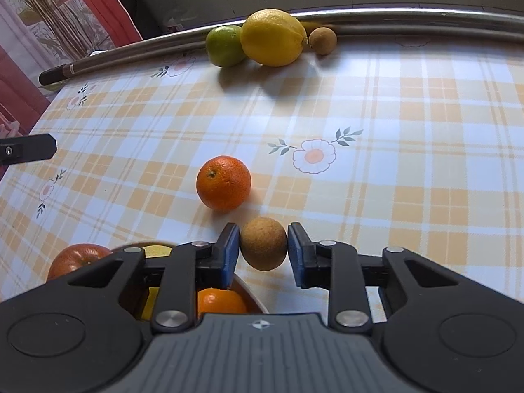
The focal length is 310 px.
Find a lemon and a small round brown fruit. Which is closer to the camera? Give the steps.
Lemon: pixel (273, 37), depth ≈ 26.2 cm
Small round brown fruit: pixel (264, 243), depth ≈ 12.3 cm
Compare the depths: 12.3 < 26.2
Closer: small round brown fruit
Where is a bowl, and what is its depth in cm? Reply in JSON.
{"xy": [250, 294], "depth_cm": 14.6}
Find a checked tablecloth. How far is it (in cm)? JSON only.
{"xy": [407, 170], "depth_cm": 18.6}
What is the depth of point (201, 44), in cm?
36.0
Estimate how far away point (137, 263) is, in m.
0.08
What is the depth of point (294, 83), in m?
0.27
